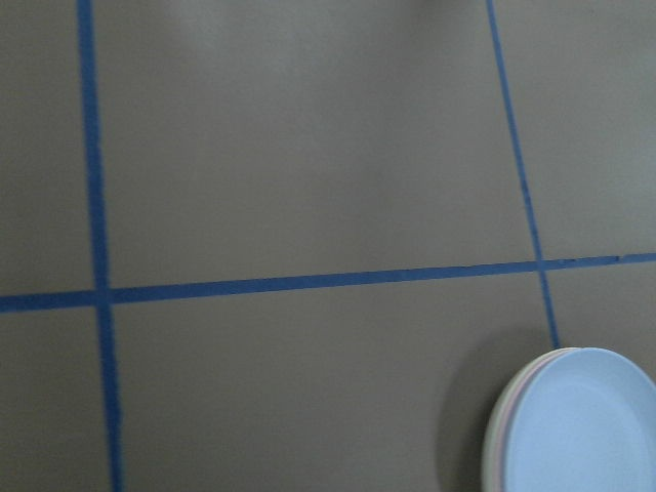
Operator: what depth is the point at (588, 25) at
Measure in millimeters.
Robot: 604 mm
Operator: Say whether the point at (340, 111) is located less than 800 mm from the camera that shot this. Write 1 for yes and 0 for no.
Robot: 1
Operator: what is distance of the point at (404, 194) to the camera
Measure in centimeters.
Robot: 42.8 cm
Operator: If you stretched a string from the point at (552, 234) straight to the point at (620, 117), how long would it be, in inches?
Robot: 8.7 in
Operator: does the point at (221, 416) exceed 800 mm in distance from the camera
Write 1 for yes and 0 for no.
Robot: 0
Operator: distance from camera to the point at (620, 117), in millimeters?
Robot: 598 mm
